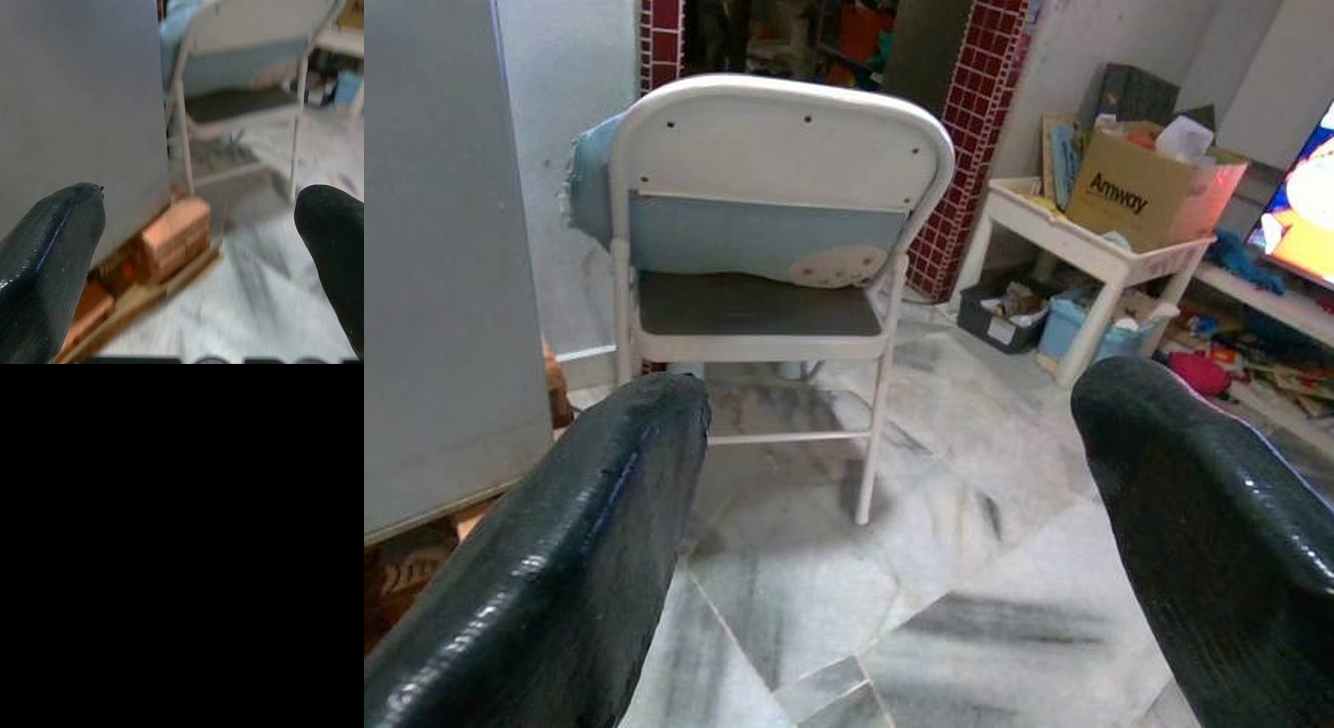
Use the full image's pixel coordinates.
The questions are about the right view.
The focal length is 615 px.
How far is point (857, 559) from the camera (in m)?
1.07
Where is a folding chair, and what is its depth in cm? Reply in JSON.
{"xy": [768, 229], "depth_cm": 87.3}
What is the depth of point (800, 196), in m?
0.81
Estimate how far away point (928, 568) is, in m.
1.09
